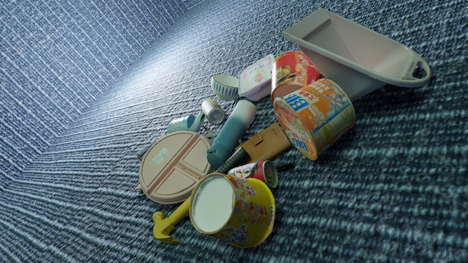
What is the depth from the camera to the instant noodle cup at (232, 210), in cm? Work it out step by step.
Edge pixels: (188, 210), (275, 210)
Physical size parallel to the image plane ≈ 16.2 cm
Apparent size = 275 - 188 = 87 px
Focal length ≈ 340 px
Depth = focal length * physical size / apparent size = 340 * 16.2 / 87 = 63.3 cm
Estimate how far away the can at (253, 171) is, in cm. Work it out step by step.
Edge pixels: (231, 169), (278, 184)
Physical size parallel to the image plane ≈ 10.7 cm
Apparent size = sqrt((278 - 231)^2 + (184 - 169)^2) = 49 px
Depth = focal length * physical size / apparent size = 340 * 10.7 / 49 = 74.2 cm
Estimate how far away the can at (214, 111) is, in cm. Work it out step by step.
Edge pixels: (204, 100), (221, 122)
Physical size parallel to the image plane ≈ 9.4 cm
Apparent size = sqrt((221 - 204)^2 + (122 - 100)^2) = 28 px
Depth = focal length * physical size / apparent size = 340 * 9.4 / 28 = 114.1 cm
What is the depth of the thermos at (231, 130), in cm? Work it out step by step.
Edge pixels: (251, 102), (211, 165)
Physical size parallel to the image plane ≈ 20.5 cm
Apparent size = sqrt((251 - 211)^2 + (165 - 102)^2) = 75 px
Depth = focal length * physical size / apparent size = 340 * 20.5 / 75 = 92.9 cm
